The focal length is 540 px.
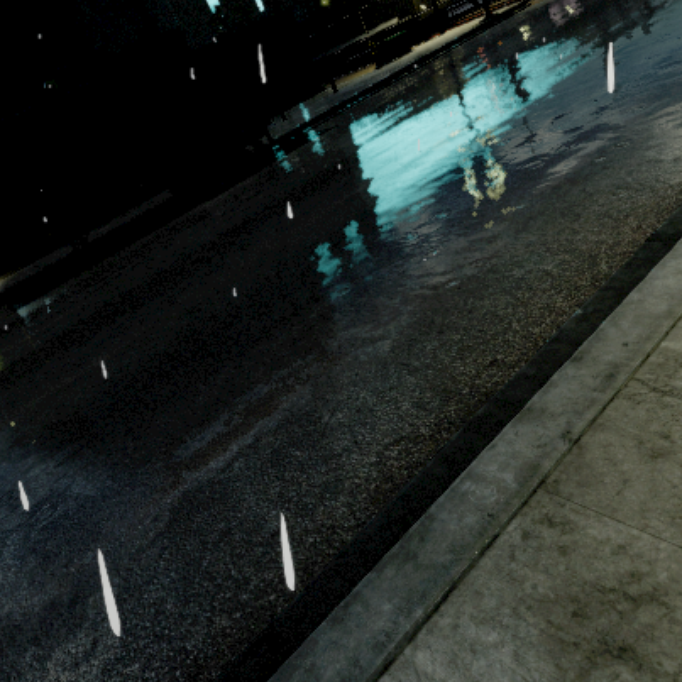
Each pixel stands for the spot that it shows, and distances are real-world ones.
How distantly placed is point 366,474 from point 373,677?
4.45ft

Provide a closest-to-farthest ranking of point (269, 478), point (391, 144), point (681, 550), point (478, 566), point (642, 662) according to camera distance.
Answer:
point (642, 662) < point (681, 550) < point (478, 566) < point (269, 478) < point (391, 144)

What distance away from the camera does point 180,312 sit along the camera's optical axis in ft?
24.0

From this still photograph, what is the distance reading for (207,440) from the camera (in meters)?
4.25

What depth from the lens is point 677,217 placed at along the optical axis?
4.28 meters

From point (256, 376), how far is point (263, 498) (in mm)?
1596

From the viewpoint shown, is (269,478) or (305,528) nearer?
(305,528)

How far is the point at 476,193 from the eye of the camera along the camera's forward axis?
6.67 m

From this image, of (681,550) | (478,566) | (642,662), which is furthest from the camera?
(478,566)

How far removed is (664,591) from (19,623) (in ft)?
11.5

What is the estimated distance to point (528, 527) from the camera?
229cm

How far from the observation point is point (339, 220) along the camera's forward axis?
800 centimetres

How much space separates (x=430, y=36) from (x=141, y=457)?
106ft

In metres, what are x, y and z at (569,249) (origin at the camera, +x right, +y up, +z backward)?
(1.86, 0.76, -4.64)

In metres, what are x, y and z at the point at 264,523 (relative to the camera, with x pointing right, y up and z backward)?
(-0.47, -1.08, -3.24)

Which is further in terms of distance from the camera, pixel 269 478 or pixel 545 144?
pixel 545 144

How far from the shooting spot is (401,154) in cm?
1001

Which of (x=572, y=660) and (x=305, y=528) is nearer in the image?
(x=572, y=660)

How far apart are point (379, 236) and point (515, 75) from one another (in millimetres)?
7798

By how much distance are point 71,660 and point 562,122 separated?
8.17 metres

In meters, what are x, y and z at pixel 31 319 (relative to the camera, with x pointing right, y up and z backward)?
(-6.61, 0.48, -10.93)

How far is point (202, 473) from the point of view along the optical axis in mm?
3914

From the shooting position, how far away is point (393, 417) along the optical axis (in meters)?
3.64
